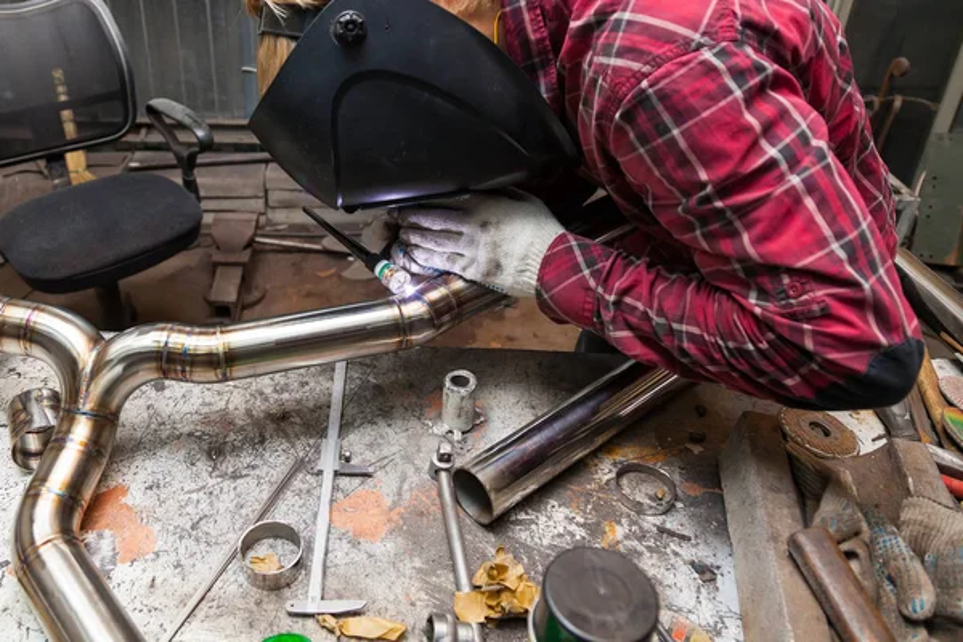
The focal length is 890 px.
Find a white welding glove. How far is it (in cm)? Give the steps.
Position in the image: (479, 239)
Opposite edges: (398, 238), (554, 239)
Size in pixels = sqrt((554 - 398)**2 + (239 - 238)**2) = 156 px
Physical size ~ 13.8 cm
Distance from the camera = focal length * physical size / size in pixels = 890 * 13.8 / 156 = 78.7 cm
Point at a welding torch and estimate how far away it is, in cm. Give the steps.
Position in the image: (366, 257)
Opposite edges: (302, 207), (406, 288)
Size in pixels = sqrt((406 - 302)**2 + (288 - 207)**2) = 132 px
Physical size ~ 12.3 cm
Distance from the camera = focal length * physical size / size in pixels = 890 * 12.3 / 132 = 82.9 cm
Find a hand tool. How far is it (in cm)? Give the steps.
Position in the image: (326, 512)
Opposite edges: (320, 612), (339, 361)
Size in pixels = sqrt((339 - 320)**2 + (612 - 361)**2) = 252 px
Physical size ~ 19.8 cm
Distance from the camera = focal length * physical size / size in pixels = 890 * 19.8 / 252 = 69.9 cm
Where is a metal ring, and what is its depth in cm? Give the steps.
Position in the image: (280, 573)
Opposite edges: (268, 522), (272, 589)
Size in pixels = sqrt((272 - 268)**2 + (589 - 522)**2) = 67 px
Physical size ~ 5.2 cm
Distance from the camera = focal length * physical size / size in pixels = 890 * 5.2 / 67 = 69.1 cm
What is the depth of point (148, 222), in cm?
124.5
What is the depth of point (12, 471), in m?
0.761
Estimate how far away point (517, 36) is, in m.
0.702
